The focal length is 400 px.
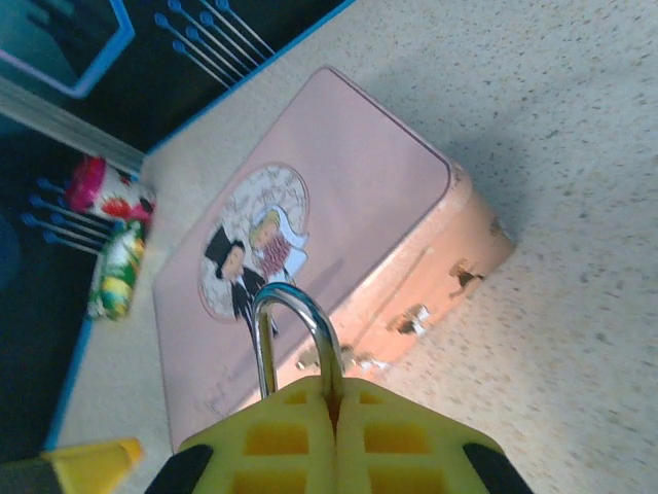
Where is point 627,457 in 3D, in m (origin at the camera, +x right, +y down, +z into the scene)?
(0.131, 0.091, 0.176)

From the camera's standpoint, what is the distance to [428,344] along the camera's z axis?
0.26 metres

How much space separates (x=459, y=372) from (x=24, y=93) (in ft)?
2.80

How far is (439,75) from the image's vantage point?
337 mm

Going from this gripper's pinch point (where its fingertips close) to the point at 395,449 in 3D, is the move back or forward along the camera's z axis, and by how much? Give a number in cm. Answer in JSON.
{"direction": "back", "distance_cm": 2.1}

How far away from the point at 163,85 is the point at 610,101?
2.165ft

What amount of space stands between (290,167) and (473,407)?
188 millimetres

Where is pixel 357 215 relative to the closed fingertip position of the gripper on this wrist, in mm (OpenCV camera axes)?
(13, -54, 124)

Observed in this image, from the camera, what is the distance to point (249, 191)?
0.30 meters

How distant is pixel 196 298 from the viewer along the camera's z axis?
0.30 meters

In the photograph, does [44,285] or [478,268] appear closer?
[478,268]

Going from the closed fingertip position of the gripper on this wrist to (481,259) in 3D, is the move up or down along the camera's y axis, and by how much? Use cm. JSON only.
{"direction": "up", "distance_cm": 3.0}

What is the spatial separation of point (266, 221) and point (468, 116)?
0.17m

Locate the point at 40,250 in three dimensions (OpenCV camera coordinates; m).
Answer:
(-0.510, -0.001, 0.701)

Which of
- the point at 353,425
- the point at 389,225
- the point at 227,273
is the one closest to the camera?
the point at 353,425

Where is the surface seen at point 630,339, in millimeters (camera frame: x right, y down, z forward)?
(143, 42, 189)

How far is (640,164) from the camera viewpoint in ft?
0.70

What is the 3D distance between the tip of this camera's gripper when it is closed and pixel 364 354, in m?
0.15

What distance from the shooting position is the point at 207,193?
0.55m

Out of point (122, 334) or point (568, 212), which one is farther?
point (122, 334)

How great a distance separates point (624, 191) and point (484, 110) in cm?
11.6

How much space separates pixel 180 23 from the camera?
1.863 ft

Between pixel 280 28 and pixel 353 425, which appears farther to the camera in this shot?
pixel 280 28

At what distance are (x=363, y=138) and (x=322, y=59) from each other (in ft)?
0.95

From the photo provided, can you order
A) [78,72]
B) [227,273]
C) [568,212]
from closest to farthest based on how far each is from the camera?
[568,212], [227,273], [78,72]

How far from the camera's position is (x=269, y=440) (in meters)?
0.07

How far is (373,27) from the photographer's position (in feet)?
1.41
